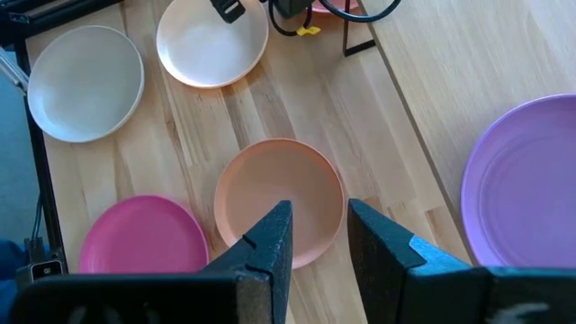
> Project the fingertip-to-tan-pink plate at [279, 171] vector onto the approach axis: how long is it?
31.0 centimetres in the pointing direction.
> Project the fingertip-to-magenta plate at [145, 238] vector onto the approach axis: how long is it?
27.7 centimetres in the pointing direction.
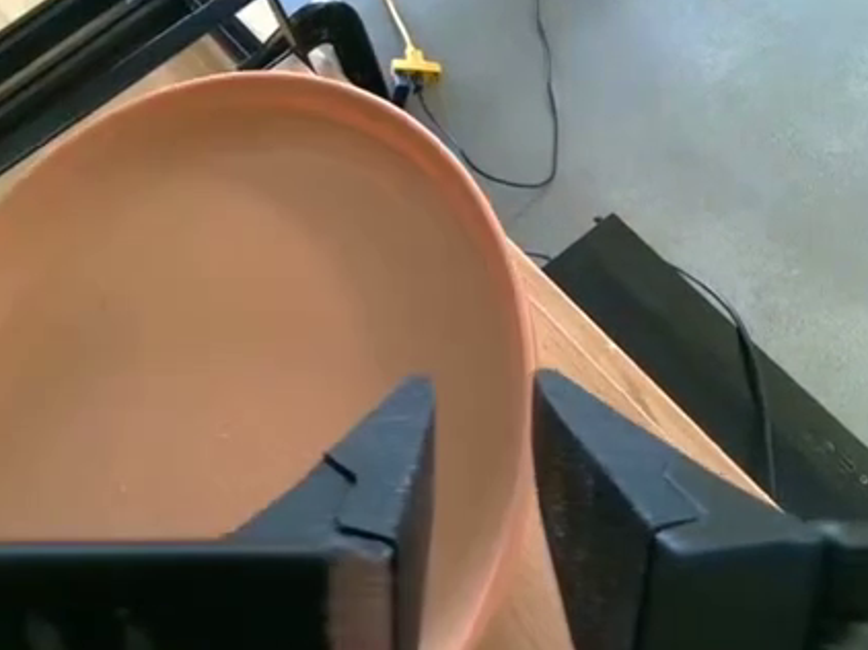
> Project the fingertip-to-tan-pink plate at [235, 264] vector onto the approach axis: how long is it?
9.6 centimetres in the pointing direction.
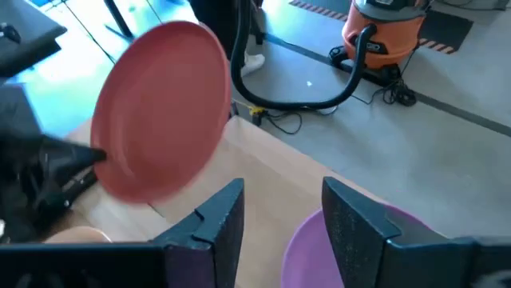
> Project the fingertip-to-plate at [162, 110] vector onto the approach axis: how long is it?
18.5 centimetres in the pointing direction.
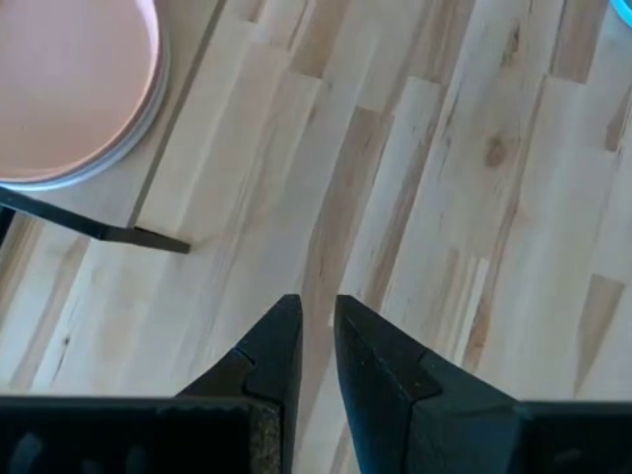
> Project the fingertip-to-tan-pink plate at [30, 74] vector onto the approach axis: how long is it?
25.3 centimetres in the pointing direction.
